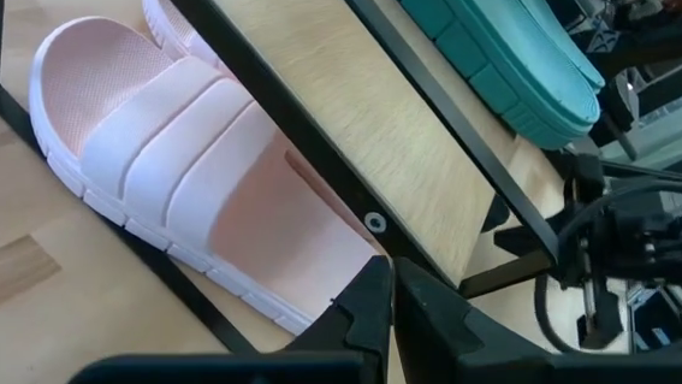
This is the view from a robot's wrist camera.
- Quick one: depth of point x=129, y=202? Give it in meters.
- Approximately 0.199 meters.
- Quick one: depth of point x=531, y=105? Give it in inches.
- Close to 8.1 inches.
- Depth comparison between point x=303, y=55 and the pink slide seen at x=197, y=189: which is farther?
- The pink slide seen at x=197, y=189, it's more distant.
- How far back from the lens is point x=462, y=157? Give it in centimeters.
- Point x=462, y=157 sits about 17.0 centimeters away.
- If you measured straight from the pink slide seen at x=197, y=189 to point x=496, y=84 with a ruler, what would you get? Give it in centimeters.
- I get 16.4 centimeters.
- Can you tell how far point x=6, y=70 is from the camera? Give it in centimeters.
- Point x=6, y=70 sits about 22.2 centimeters away.
